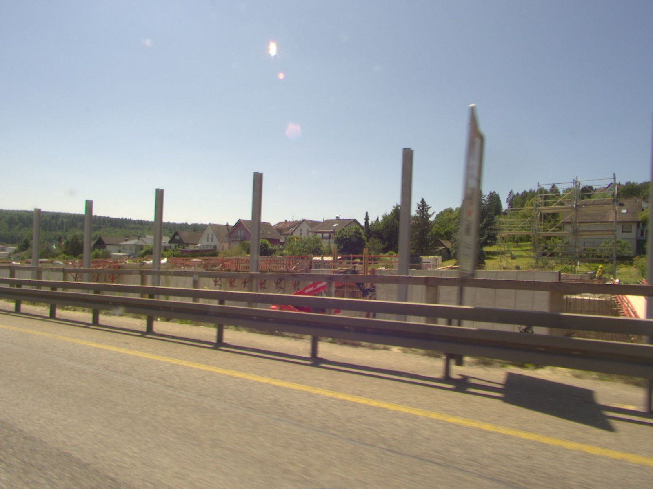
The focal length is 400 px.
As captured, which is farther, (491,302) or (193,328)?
(491,302)

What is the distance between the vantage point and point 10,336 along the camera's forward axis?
7.40m

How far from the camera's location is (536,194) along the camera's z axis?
33613 mm

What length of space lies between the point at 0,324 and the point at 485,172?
10.4m

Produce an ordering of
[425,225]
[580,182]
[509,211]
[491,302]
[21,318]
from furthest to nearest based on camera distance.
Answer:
[425,225] → [509,211] → [580,182] → [491,302] → [21,318]

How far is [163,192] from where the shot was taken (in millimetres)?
15537

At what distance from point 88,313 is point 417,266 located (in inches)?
999

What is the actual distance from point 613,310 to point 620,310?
4.00 meters

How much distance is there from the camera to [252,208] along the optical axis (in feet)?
41.6

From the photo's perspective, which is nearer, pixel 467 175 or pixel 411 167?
pixel 467 175

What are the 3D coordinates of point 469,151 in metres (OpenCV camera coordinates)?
(1.72, -1.07, 4.85)

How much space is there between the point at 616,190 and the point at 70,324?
36.3 metres

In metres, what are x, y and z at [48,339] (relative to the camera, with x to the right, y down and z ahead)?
(-5.09, 1.67, 7.21)

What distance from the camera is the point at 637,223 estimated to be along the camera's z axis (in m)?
66.3

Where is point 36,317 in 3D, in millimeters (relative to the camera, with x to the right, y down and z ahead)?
(-7289, 1770, 9884)

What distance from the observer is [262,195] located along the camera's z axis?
12.9 m

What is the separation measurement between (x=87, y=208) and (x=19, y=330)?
444 inches

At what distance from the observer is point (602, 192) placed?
104 feet

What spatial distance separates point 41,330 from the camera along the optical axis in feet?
26.6

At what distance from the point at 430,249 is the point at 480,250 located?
53.3m

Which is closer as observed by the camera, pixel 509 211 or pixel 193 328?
pixel 193 328

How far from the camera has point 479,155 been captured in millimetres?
5799

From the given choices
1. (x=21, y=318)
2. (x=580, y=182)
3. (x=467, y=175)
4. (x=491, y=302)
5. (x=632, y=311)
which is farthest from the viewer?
(x=580, y=182)
